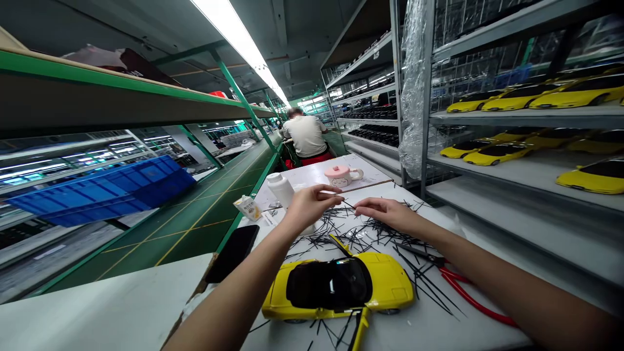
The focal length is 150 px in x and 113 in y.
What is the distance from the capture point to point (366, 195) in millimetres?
532

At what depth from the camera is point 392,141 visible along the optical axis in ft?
4.58

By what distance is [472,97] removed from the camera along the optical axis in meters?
0.59

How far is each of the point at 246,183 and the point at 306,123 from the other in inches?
39.89

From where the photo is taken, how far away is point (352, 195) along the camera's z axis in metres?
0.55

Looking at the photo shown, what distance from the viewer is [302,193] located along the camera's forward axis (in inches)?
10.29

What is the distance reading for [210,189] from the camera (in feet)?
3.57

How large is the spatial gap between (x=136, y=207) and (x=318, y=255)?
4.133 ft

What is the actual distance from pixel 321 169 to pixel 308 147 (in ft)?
3.02

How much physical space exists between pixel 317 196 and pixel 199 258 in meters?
0.43

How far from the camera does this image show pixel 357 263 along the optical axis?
0.907 feet

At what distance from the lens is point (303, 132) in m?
1.61

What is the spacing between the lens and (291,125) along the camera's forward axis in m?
1.62

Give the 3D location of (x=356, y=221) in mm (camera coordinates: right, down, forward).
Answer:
(104, 166, 420)

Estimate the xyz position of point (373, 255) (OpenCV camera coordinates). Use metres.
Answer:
(0.102, 0.198, 0.287)

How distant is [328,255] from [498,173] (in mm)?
722

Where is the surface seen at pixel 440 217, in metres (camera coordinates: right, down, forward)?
(0.777, 0.359, 0.984)

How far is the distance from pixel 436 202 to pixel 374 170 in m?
0.58
